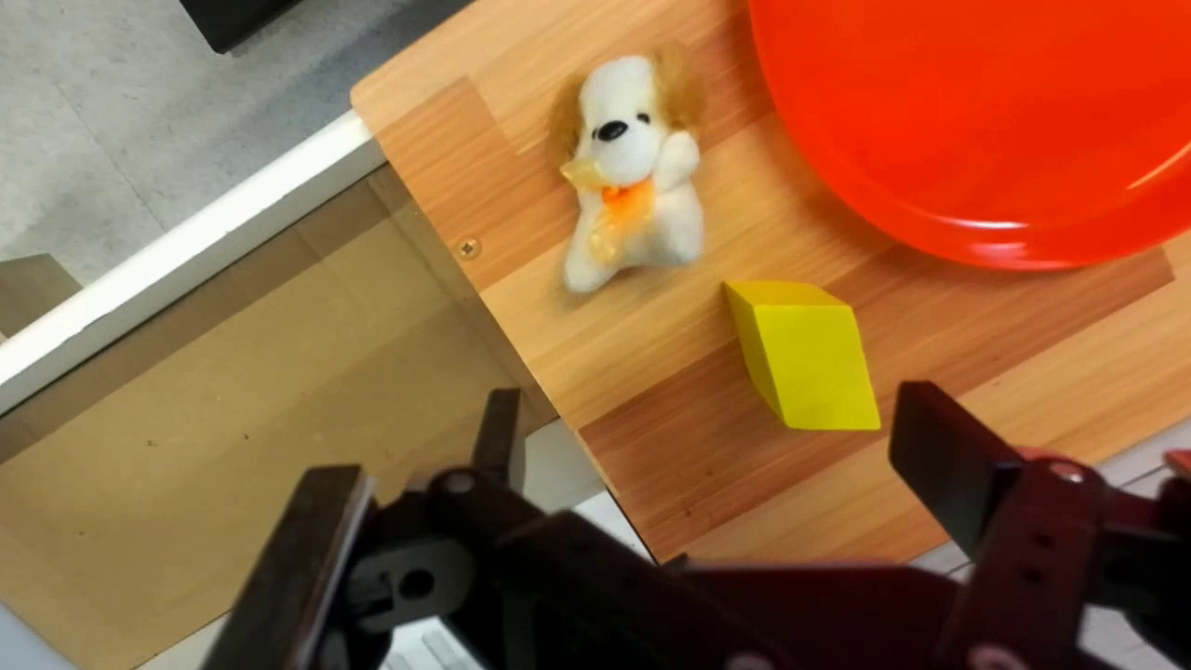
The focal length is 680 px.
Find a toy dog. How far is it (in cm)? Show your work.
Position in the image: (628, 167)
Opposite edges: (622, 57), (634, 266)
Size in pixels = √((634 - 622)² + (266 - 57)²) = 209 px
Actual size ≈ 5.8 cm
Depth = focal length × actual size / size in pixels = 680 × 5.8 / 209 = 18.9 cm
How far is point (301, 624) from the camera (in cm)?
8.2
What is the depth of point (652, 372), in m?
0.237
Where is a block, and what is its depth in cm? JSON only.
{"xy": [823, 367], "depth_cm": 16.0}
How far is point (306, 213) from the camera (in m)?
0.299
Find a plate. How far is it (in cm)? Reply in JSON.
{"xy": [977, 122], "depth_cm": 19.5}
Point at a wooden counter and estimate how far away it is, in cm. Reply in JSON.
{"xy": [651, 391], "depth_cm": 23.8}
